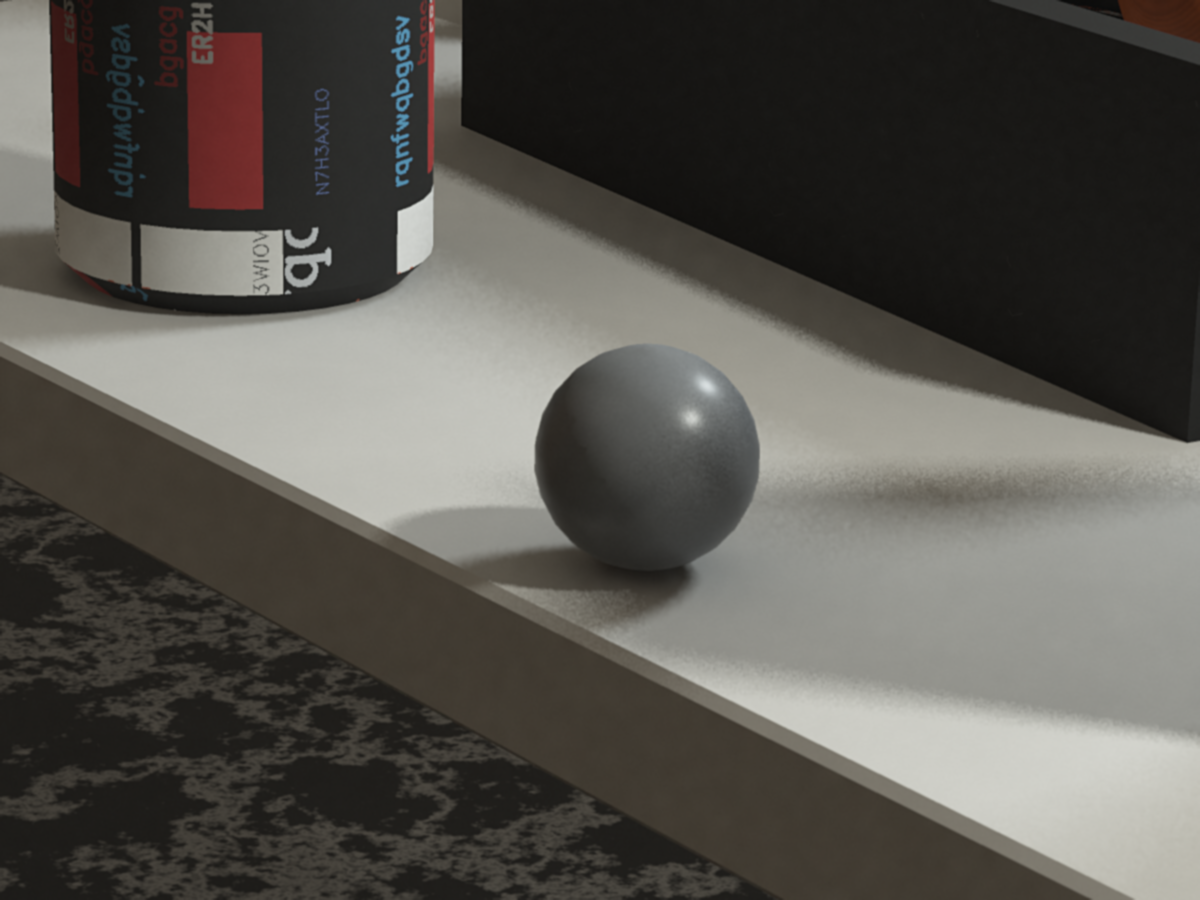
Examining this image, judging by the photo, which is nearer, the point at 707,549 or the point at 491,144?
the point at 707,549

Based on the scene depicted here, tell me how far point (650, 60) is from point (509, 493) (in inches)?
8.69

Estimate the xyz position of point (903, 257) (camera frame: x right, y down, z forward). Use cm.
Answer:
(6.6, -4.2, 81.7)

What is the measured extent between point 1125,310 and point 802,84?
12.1cm

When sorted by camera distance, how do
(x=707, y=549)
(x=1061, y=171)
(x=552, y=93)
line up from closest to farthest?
1. (x=707, y=549)
2. (x=1061, y=171)
3. (x=552, y=93)

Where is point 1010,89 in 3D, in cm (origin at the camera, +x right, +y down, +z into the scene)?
(8.4, -7.4, 77.4)

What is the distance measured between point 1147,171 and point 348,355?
170mm

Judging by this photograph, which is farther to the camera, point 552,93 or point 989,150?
point 552,93

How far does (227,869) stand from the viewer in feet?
7.75

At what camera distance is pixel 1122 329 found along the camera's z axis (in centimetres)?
75.3

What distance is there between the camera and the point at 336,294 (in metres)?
0.81

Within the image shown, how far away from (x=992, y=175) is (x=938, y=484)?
9.7cm

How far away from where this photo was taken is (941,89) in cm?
79.5

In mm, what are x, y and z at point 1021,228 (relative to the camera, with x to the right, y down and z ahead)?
(87, -46, 778)

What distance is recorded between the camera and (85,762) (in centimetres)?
252.0

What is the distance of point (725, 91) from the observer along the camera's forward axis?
0.87 meters

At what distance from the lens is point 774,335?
2.645 ft

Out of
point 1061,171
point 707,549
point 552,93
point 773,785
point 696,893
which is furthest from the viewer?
point 696,893

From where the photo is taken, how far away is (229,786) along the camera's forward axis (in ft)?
8.16

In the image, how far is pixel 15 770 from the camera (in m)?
2.50

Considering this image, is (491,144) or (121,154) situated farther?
(491,144)

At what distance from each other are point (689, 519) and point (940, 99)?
0.18 metres

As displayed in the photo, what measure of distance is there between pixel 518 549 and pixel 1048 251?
0.511 ft
